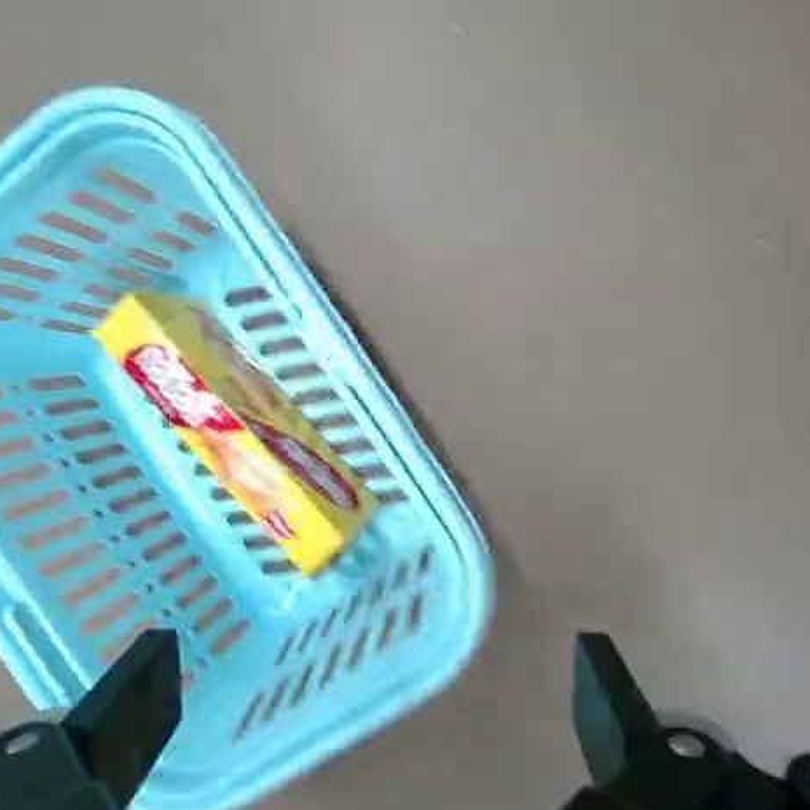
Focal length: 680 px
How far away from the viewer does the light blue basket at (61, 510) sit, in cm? Maybe 40.5 cm.
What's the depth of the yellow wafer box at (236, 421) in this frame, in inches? Depth: 15.9 in.
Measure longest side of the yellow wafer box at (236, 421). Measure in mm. around 199 mm
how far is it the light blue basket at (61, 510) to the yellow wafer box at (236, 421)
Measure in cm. Somewhere around 11.9 cm.
